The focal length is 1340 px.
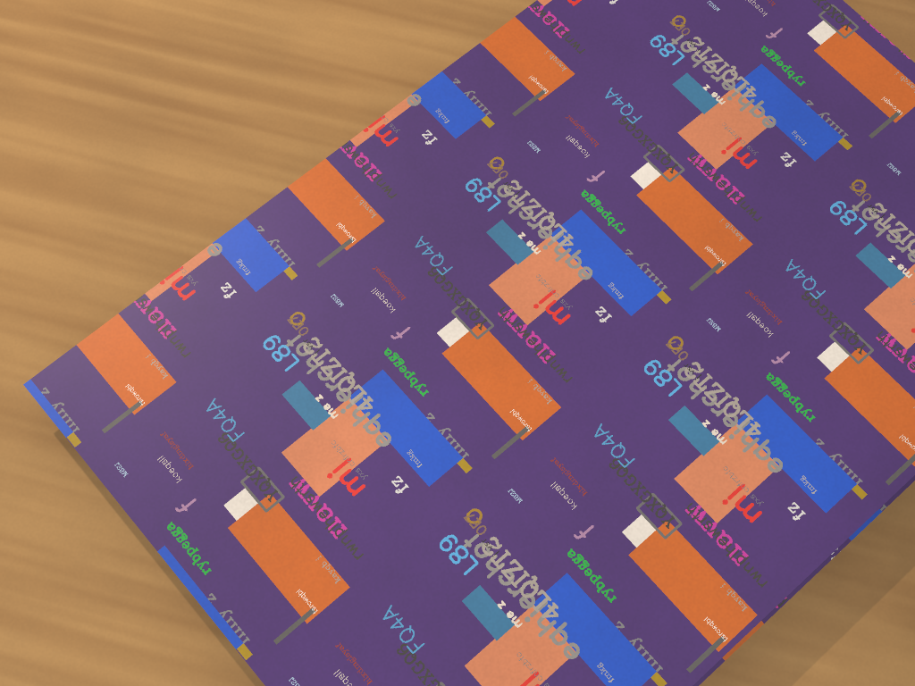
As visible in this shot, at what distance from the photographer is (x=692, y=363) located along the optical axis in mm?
341

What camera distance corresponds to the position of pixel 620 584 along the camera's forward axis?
321 mm

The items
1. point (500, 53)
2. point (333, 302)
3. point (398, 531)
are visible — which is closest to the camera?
point (398, 531)

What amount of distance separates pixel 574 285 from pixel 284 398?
8.0cm

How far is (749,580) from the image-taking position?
322 millimetres

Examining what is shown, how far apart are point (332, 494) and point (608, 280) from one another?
3.57 inches

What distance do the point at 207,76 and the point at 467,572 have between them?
0.165 m

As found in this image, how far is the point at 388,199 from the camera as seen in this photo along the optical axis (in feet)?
1.172

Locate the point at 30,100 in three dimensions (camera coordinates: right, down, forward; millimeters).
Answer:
(-122, -69, 383)

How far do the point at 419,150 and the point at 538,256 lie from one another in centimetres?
4.5

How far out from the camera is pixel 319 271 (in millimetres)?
350

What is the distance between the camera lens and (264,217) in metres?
0.355

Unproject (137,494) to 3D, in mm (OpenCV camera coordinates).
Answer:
(-79, 37, 328)

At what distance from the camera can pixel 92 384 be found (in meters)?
0.338

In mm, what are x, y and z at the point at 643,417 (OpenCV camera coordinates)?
(47, 19, 336)

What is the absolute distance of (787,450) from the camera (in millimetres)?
333

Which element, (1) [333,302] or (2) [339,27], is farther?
(2) [339,27]

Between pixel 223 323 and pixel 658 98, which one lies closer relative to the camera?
pixel 223 323

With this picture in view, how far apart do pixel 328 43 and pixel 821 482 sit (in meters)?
0.186

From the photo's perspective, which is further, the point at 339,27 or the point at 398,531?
the point at 339,27

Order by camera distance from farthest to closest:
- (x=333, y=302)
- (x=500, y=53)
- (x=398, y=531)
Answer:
(x=500, y=53) > (x=333, y=302) > (x=398, y=531)

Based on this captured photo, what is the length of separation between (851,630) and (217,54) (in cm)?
23.5

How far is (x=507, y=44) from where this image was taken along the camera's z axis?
37.5 centimetres
